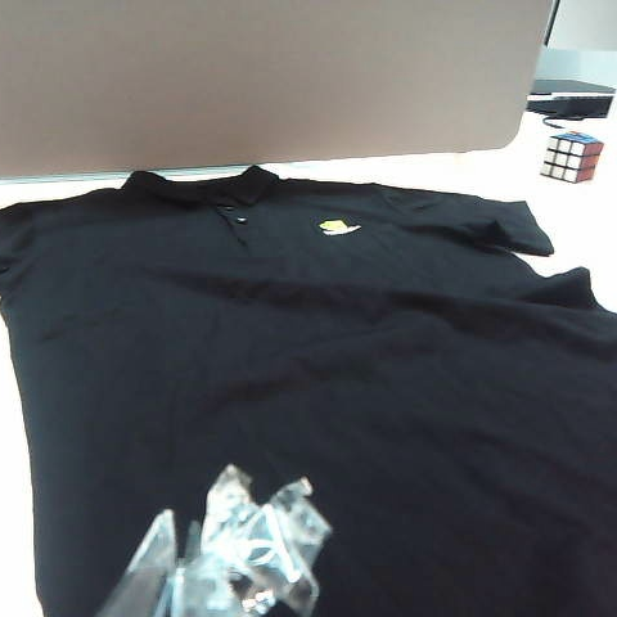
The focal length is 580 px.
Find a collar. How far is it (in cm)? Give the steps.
Pixel: (243, 189)
Edges: (142, 191), (271, 184)
Span in the image = √((271 − 142)² + (191 − 184)²) = 129 px
Physical span ≈ 16.6 cm
Distance = focal length × physical span / span in the image = 580 × 16.6 / 129 = 74.6 cm
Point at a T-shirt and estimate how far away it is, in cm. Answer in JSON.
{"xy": [354, 337], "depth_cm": 43.2}
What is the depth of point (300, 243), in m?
0.606
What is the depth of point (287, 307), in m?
0.465
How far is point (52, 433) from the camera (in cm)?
33.9
